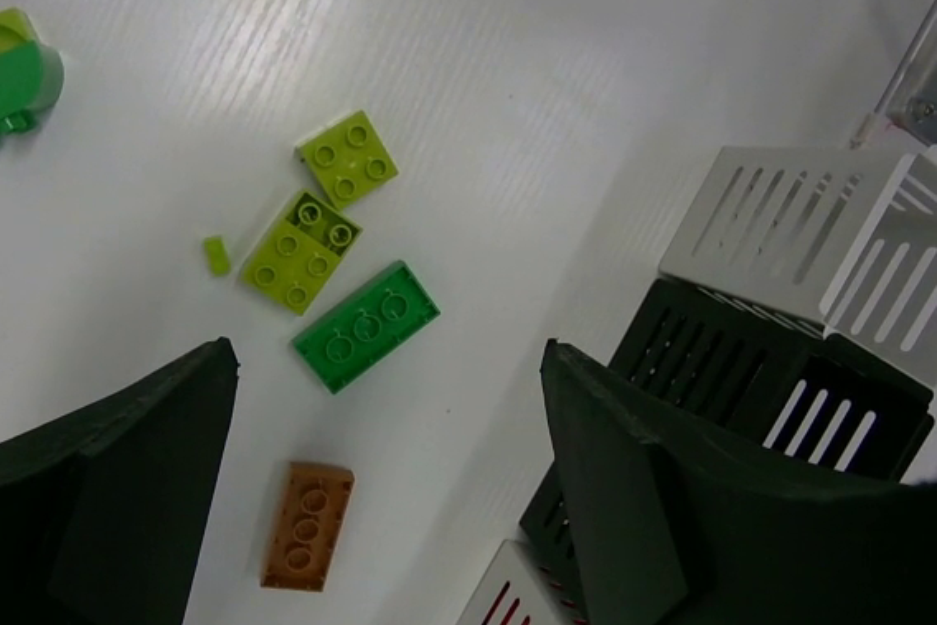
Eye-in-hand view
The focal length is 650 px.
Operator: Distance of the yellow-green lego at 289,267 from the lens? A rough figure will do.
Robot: 0.28 m
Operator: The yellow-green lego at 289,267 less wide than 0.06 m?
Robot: yes
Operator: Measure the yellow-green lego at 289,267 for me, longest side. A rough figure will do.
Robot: 0.05 m
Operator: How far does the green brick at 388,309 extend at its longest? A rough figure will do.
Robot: 0.06 m
